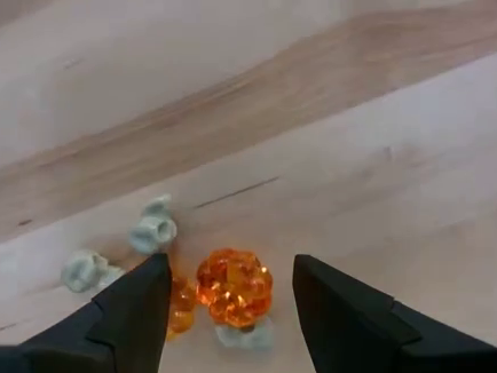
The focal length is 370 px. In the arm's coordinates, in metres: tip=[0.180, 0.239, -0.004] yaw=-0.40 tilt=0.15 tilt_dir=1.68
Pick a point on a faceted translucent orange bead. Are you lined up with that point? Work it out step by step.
Faceted translucent orange bead: at (234, 285)
Going straight down, the gripper lands at: (237, 273)
Error right in the image ≈ -0.001 m
Error up in the image ≈ -0.003 m
Image right, in the arm's axes = (cos(yaw), sin(yaw)) = (cos(-0.40), sin(-0.40)) = (0.921, -0.389)
Image up, in the arm's axes = (-sin(yaw), cos(yaw)) = (0.389, 0.921)
Move = error right × image right + error up × image up = -0.001 × (0.921, -0.389) + (-0.003) × (0.389, 0.921) = (-0.002, -0.002) m
New position = tip + move = (0.180, 0.239) + (-0.002, -0.002) = (0.178, 0.237) m
Distance to move = √((-0.002)² + (-0.002)²) = 0.003 m
Lined up (within 0.02 m)? 0.003 < 0.02, so yes
